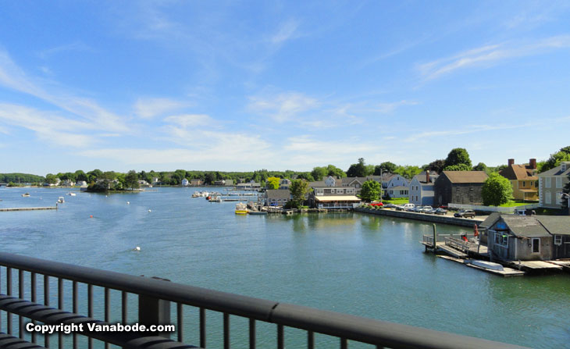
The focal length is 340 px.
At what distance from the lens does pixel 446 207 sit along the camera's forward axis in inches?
2239

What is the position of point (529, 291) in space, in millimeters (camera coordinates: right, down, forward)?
(14254, 6820, 20031)

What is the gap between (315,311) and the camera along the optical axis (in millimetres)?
1482

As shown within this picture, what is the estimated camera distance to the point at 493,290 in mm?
20297

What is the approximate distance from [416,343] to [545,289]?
24919mm

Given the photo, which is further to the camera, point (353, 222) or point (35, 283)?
point (353, 222)

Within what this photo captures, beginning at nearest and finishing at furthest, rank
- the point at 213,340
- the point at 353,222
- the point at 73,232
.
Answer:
1. the point at 213,340
2. the point at 73,232
3. the point at 353,222

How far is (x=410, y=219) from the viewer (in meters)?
52.3

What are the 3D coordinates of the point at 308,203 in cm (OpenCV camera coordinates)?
(505, 613, 7294)

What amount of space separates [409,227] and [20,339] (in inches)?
1815

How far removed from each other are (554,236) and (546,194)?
1014 inches

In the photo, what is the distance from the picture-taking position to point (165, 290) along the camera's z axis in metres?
1.80

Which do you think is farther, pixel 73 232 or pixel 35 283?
pixel 73 232

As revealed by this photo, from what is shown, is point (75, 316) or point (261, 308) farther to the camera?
point (75, 316)

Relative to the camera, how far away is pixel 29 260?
241 cm

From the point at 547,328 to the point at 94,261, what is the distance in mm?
29230

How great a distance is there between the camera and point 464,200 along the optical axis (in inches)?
2222

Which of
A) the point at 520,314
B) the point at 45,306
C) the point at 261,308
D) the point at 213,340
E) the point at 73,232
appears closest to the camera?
the point at 261,308

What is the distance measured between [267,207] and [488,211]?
38.6 meters

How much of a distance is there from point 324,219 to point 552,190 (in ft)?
101

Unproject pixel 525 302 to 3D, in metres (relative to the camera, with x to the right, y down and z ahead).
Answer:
(12.97, 6.92, 18.58)

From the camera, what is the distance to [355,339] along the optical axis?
1.36 meters

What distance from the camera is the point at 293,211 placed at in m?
67.4
